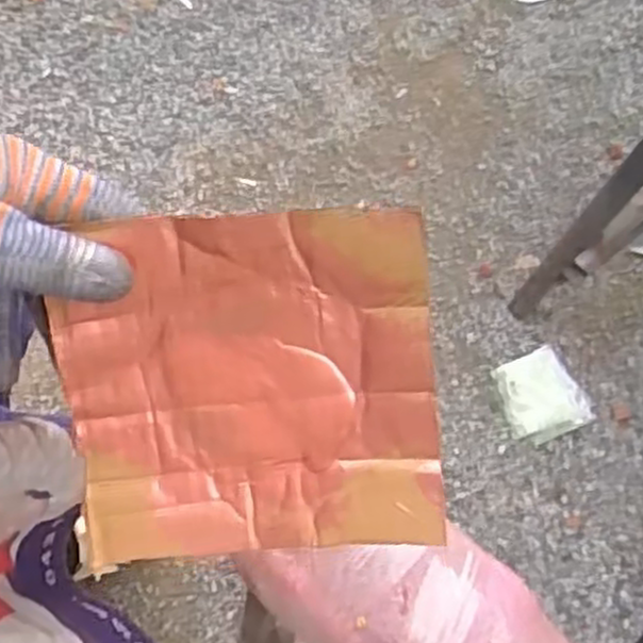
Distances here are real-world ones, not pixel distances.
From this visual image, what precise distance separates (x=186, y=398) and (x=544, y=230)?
0.984m

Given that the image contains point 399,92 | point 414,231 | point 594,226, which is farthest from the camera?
point 399,92

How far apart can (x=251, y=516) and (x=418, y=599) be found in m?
0.174

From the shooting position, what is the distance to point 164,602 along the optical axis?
108.0 cm

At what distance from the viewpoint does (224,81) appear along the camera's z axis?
1.341 meters

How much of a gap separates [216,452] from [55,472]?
16.6 centimetres

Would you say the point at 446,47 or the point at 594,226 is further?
the point at 446,47

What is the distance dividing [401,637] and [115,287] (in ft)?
0.941

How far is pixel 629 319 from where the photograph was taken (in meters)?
1.182

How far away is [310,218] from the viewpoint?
1.037ft

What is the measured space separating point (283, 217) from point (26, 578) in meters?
0.386

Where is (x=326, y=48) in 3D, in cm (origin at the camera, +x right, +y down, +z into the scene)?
(0.8, -46.7, 135.3)

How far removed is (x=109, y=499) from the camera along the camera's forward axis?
14.05 inches

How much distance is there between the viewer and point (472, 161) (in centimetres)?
128.0

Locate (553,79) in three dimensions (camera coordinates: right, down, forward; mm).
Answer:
(387, -405, 1336)

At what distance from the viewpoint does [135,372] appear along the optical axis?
1.127ft

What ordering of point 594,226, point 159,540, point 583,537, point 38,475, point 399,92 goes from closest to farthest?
point 159,540 → point 38,475 → point 594,226 → point 583,537 → point 399,92

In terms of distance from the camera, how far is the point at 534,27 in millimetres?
1376

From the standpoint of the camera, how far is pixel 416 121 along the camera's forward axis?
1302 mm

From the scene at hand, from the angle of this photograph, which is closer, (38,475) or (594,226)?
(38,475)

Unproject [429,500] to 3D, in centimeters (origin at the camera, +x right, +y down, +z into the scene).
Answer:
(4.6, 7.6, 35.0)

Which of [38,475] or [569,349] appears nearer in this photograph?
[38,475]

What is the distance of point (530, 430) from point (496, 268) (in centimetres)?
24.6
